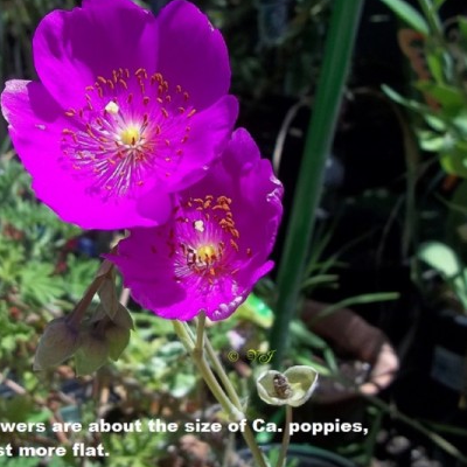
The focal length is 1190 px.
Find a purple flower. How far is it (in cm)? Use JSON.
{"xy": [120, 109], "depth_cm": 24.9}
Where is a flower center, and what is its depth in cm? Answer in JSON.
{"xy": [127, 133], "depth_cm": 24.8}
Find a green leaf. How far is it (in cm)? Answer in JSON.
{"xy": [397, 6], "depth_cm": 43.5}
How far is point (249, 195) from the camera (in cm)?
23.6
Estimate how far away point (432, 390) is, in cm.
57.3
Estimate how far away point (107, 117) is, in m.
0.247
